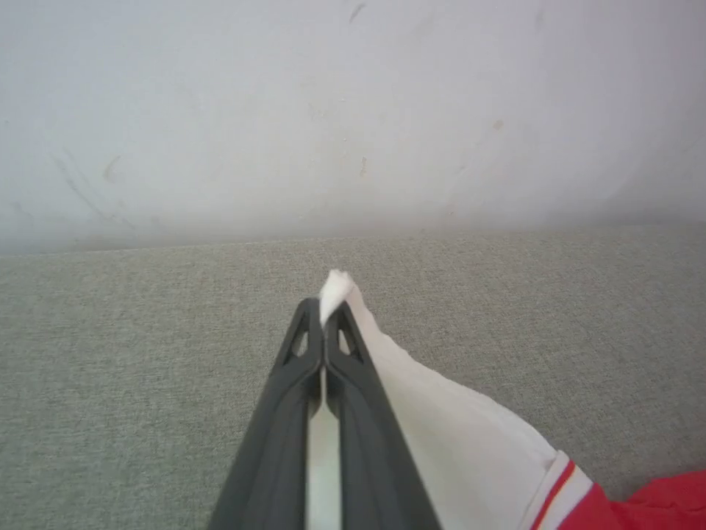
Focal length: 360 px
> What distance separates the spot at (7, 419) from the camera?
16.4cm
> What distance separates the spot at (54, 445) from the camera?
16.0cm
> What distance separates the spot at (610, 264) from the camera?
33.7cm
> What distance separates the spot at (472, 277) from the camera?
29.5cm
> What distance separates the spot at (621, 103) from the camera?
33.9cm
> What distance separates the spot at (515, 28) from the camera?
27.1cm
